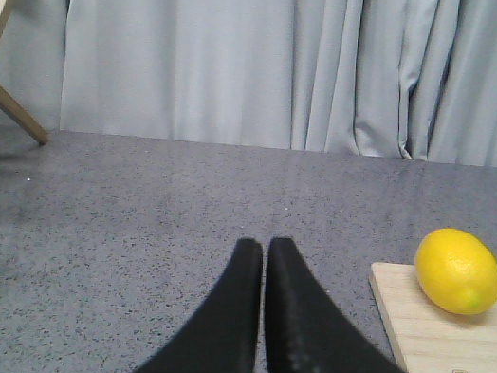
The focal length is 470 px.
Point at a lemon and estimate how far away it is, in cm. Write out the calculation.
Pixel: (456, 267)
Edge pixels: (430, 298), (484, 245)
Size in the image = sqrt((484 - 430)**2 + (298 - 245)**2) = 76 px
Real size ~ 6.7 cm
Depth = focal length * real size / size in the image = 470 * 6.7 / 76 = 41.4 cm
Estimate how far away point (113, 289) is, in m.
0.431
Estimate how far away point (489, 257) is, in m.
0.406
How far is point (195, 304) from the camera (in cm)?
42.2
